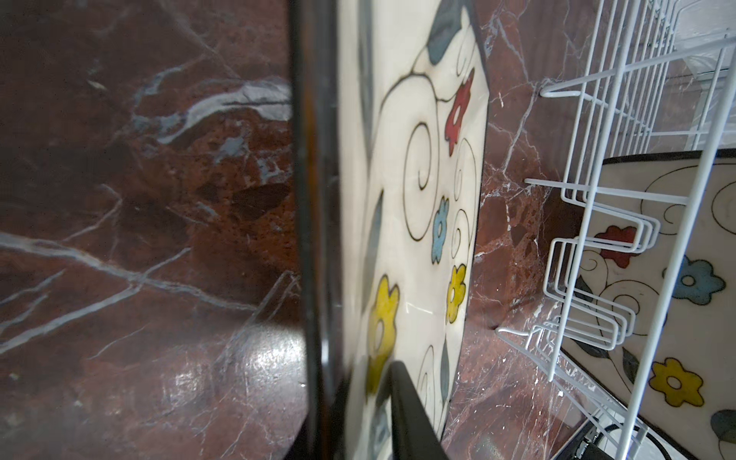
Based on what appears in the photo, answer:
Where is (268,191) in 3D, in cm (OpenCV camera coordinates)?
(-5.0, -1.8, 13.1)

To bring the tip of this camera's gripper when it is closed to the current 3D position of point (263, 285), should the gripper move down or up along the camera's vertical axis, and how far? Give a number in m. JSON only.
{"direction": "up", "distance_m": 0.023}

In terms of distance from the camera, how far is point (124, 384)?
0.116 metres

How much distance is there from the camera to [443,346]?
0.179 m

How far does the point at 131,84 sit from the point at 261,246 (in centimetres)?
7.8

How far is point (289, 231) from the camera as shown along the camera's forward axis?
141 mm

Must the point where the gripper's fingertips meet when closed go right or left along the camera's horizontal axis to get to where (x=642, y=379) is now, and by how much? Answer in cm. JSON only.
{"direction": "right", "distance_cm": 18.2}

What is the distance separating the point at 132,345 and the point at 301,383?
3.58 inches

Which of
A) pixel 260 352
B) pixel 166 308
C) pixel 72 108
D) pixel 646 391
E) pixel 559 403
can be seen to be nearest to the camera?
pixel 72 108

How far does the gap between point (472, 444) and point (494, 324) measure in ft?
0.490

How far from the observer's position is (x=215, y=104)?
0.113 meters

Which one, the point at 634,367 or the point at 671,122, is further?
the point at 671,122

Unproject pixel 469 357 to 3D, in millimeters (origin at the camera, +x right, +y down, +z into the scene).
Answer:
(105, 124, 266)

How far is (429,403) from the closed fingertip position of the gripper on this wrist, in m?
0.093

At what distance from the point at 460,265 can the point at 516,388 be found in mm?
265

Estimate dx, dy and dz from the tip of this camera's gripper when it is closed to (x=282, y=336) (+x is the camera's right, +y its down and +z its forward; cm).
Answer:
(-4.8, 0.8, 5.7)

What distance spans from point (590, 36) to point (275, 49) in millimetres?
331

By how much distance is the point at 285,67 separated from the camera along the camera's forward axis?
12.4cm

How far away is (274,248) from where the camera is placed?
0.453ft

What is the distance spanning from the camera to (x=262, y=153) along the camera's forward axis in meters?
0.126

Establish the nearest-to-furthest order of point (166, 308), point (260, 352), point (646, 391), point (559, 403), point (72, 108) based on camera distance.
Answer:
point (72, 108), point (166, 308), point (260, 352), point (646, 391), point (559, 403)

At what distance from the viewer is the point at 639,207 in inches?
9.50

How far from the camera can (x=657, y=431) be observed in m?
0.217

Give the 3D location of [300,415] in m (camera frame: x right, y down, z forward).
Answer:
(-0.044, 0.114, 0.169)

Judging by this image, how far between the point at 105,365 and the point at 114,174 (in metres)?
0.077

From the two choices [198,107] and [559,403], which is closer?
[198,107]

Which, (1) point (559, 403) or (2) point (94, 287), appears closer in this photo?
(2) point (94, 287)
